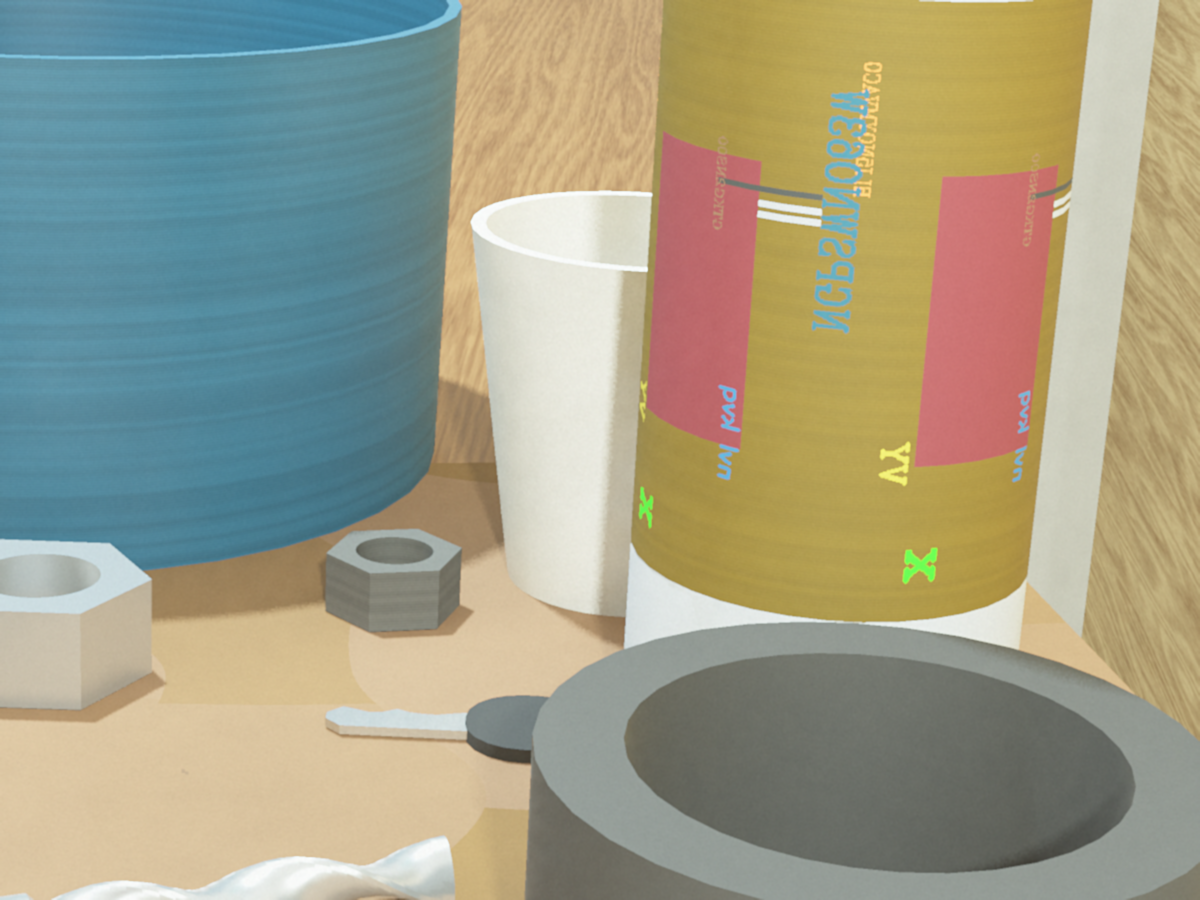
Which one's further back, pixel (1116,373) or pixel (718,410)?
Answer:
pixel (1116,373)
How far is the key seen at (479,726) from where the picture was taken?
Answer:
approx. 48 cm
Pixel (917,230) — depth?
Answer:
approx. 42 cm
